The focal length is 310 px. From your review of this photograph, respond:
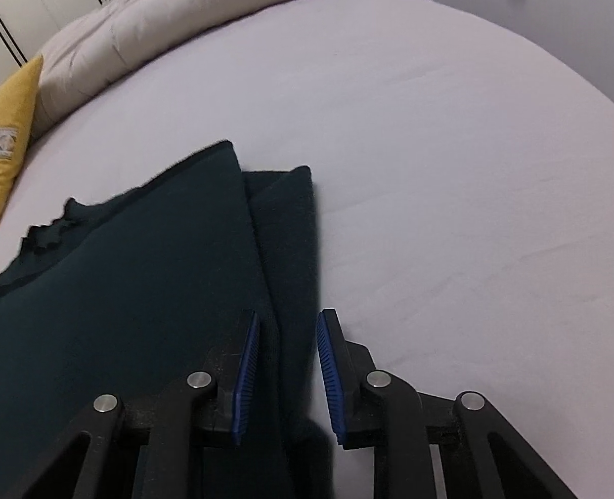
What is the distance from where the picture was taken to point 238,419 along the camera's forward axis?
2.73 inches

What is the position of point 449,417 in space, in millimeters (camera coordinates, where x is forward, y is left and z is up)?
(65, -37, -43)

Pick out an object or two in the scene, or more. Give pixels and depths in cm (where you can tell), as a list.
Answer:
- folded strip (287, 240)
- duvet (216, 2): 37.5 cm

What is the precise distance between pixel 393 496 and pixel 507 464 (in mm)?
33

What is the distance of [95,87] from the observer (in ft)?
1.450

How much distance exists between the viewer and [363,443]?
0.067 m

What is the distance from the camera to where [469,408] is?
65mm

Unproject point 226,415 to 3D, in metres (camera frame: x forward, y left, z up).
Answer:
(0.069, 0.020, -0.043)

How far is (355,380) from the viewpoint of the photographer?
8.1cm

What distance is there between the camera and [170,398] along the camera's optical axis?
0.225 feet

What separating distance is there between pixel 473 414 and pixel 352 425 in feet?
0.103

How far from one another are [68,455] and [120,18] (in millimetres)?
624

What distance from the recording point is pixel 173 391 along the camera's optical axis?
7.1cm

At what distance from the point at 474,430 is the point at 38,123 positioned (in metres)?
0.811

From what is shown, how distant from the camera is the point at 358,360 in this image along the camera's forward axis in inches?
3.56
